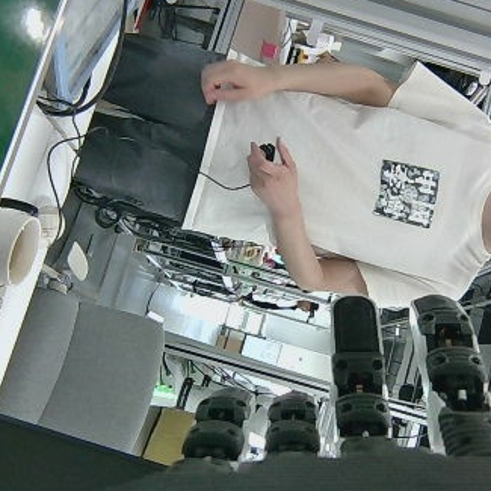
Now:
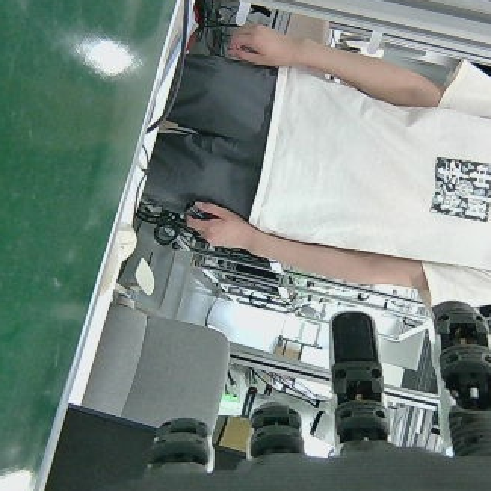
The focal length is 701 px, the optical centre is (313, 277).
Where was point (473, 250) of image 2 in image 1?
[416, 253]
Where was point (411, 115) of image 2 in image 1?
[360, 114]
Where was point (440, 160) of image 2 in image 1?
[386, 163]
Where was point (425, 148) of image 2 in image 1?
[372, 150]
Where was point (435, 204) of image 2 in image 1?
[379, 207]
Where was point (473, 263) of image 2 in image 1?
[415, 267]
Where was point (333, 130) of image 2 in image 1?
[279, 123]
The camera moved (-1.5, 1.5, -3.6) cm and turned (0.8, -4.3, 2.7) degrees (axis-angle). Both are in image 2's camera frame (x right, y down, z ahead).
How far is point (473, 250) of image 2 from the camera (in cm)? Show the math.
Match in image 1: (416, 253)
Lens distortion: small
With the camera's turn undone = (416, 253) rotated by (-0.8, 4.3, -2.7) degrees = (469, 256)
Parallax in y = 256 - 250 = 6 px, too small to triangulate
Estimated depth ~ 133.4 cm
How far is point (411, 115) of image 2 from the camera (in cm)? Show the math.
Match in image 1: (360, 114)
Lens distortion: small
With the camera's turn undone = (360, 114) rotated by (-0.8, 4.3, -2.7) degrees = (405, 120)
Parallax in x = 405 - 411 = -6 px, too small to triangulate
Estimated depth ~ 134.1 cm
